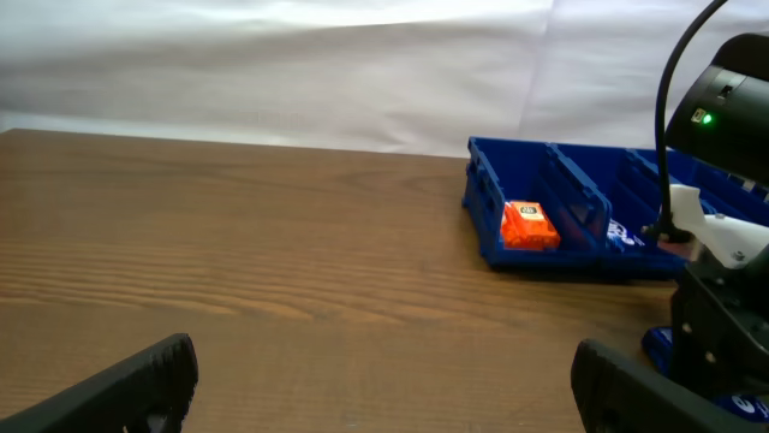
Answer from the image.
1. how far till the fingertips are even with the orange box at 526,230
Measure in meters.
Approximately 0.271 meters.
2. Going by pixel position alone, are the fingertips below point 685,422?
No.
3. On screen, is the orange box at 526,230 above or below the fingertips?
Above.
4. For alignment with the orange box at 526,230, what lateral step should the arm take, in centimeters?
Right: 12.9 centimeters.
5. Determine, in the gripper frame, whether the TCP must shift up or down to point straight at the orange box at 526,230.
Down.
